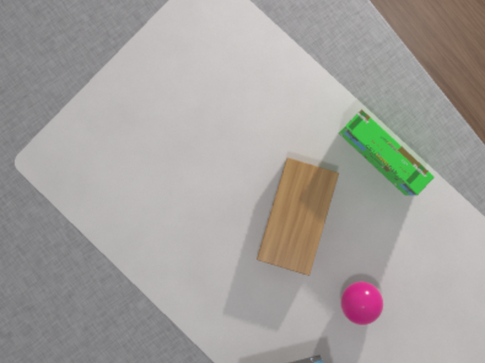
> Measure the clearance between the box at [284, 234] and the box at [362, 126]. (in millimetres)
33
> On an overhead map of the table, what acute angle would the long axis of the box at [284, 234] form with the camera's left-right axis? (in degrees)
73
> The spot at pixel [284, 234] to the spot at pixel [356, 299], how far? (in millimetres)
96
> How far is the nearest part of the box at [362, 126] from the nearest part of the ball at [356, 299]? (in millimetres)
98
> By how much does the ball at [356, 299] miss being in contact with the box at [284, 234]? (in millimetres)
38
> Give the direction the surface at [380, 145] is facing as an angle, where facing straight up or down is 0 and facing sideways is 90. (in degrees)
0
